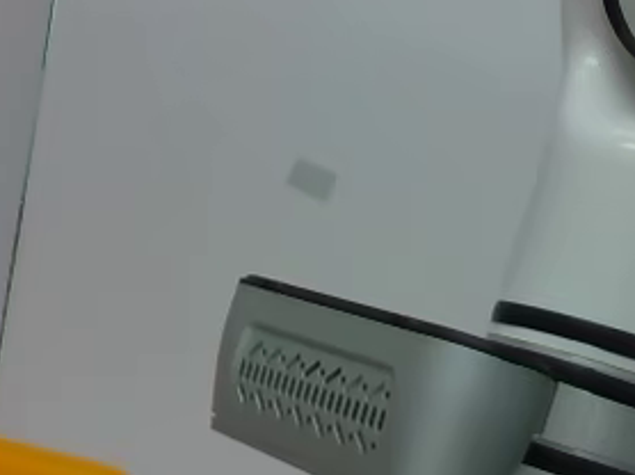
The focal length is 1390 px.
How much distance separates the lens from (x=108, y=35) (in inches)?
37.01

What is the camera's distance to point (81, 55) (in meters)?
0.943

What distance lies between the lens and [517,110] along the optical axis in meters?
0.898

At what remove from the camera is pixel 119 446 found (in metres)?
0.949

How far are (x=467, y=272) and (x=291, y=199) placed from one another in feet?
0.412

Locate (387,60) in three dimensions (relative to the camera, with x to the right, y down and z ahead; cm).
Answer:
(4.5, -11.5, 91.1)

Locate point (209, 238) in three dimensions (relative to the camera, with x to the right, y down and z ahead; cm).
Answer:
(-7.3, 0.1, 93.5)

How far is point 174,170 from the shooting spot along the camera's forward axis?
3.074ft

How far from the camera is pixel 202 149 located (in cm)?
93.4

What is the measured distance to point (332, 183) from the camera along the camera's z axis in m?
0.920

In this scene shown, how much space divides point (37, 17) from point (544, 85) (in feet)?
1.100

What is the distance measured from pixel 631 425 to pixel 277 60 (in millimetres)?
552

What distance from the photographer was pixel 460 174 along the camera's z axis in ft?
2.973

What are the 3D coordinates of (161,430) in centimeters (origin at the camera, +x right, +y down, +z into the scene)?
(-10.7, 13.2, 94.4)

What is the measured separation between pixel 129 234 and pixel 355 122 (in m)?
0.172

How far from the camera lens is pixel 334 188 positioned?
920 millimetres

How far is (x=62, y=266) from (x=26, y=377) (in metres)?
0.083
